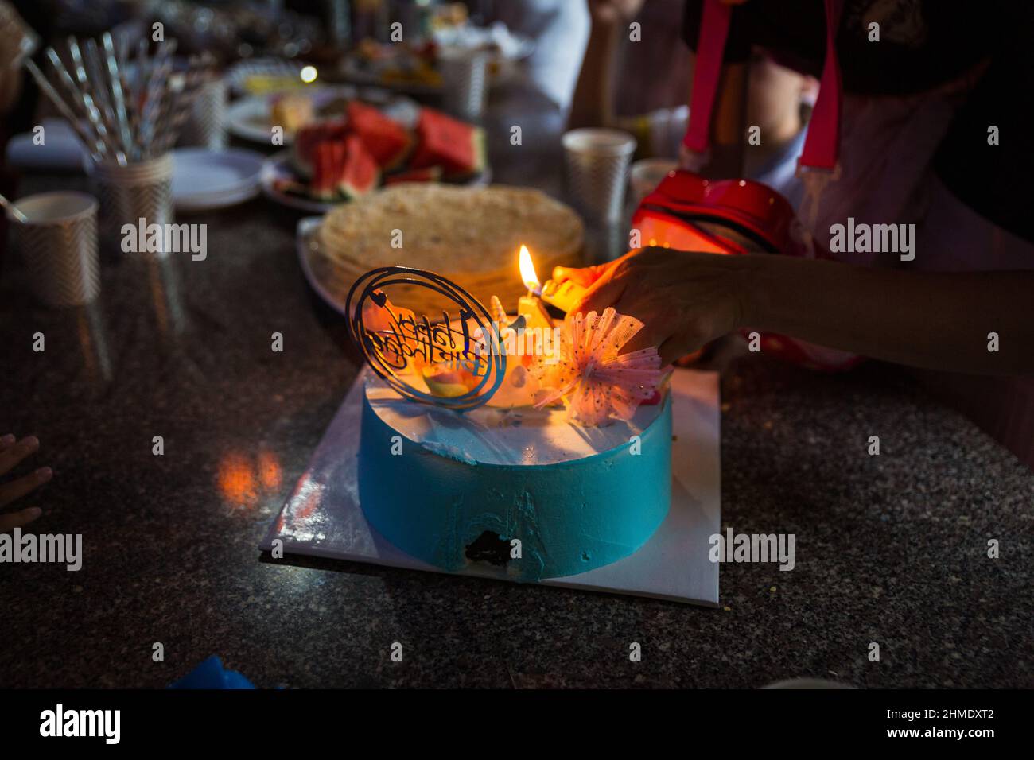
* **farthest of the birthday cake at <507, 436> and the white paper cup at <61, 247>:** white paper cup
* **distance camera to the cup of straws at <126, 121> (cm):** 110.9
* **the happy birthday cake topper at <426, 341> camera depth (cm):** 79.2
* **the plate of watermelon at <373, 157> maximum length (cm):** 23.8
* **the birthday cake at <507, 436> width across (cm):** 17.7
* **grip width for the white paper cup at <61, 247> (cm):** 6.4
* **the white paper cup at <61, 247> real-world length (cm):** 9.7
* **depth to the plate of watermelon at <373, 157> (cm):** 131.2
